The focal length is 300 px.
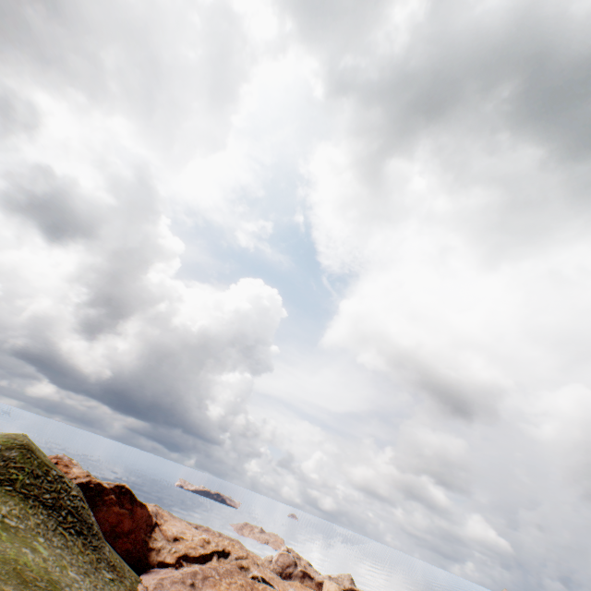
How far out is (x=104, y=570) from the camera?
1275 inches

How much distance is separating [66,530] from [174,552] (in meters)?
33.0

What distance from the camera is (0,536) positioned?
23.7m

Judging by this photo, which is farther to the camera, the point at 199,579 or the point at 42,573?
the point at 199,579

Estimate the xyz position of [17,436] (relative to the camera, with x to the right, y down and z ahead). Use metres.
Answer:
(-36.04, 18.23, 38.25)

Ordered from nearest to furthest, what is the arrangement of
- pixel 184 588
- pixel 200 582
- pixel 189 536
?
pixel 184 588, pixel 200 582, pixel 189 536

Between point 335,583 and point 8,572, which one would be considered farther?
point 335,583

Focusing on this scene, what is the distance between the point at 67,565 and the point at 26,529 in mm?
5182

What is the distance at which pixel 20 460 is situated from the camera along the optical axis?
33281 mm

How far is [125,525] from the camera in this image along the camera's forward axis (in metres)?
48.2

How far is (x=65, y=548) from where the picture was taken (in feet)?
97.7

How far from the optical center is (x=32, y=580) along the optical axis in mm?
20438

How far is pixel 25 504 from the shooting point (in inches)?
1171

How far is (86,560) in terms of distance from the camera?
30.8 m

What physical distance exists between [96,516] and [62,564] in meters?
21.7

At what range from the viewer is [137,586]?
36.0 meters

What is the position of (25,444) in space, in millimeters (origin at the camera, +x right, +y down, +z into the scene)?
(-33420, 18453, 36562)

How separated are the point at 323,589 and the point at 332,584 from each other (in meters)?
2.79

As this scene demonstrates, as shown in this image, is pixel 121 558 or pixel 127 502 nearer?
pixel 121 558

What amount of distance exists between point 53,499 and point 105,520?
655 inches

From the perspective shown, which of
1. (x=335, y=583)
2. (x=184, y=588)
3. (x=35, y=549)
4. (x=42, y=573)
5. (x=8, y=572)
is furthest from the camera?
(x=335, y=583)

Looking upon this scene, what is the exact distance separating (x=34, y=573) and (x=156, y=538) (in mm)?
44851

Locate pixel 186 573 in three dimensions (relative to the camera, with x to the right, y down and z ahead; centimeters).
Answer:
(-1600, 4072, 4322)
